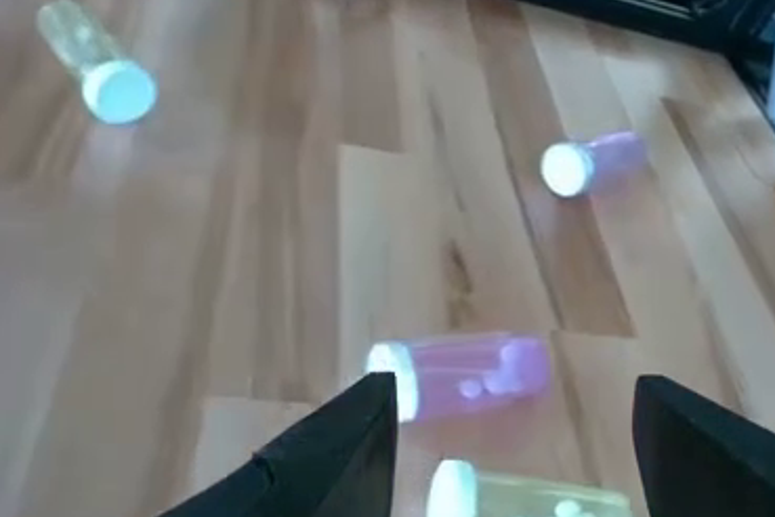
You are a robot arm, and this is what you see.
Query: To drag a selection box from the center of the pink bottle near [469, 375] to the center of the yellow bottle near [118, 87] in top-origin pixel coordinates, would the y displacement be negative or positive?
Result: negative
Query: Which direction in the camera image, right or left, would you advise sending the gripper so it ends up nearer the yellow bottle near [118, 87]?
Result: left
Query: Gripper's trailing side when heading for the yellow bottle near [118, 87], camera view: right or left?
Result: right
